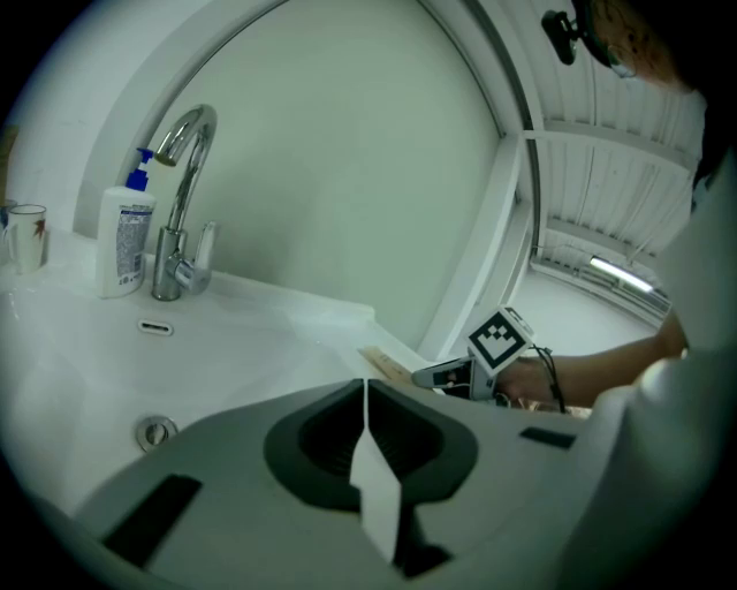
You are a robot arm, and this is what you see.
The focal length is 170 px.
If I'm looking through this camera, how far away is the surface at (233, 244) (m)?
Looking through the camera, the surface at (233, 244) is about 0.378 metres away.
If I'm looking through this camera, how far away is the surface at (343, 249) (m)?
Looking through the camera, the surface at (343, 249) is about 0.591 metres away.
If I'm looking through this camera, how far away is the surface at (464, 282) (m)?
Looking through the camera, the surface at (464, 282) is about 1.143 metres away.
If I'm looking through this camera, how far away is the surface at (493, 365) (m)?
Looking through the camera, the surface at (493, 365) is about 0.160 metres away.
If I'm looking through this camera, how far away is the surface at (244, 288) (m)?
Looking through the camera, the surface at (244, 288) is about 0.314 metres away.
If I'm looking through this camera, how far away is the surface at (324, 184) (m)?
Looking through the camera, the surface at (324, 184) is about 0.463 metres away.
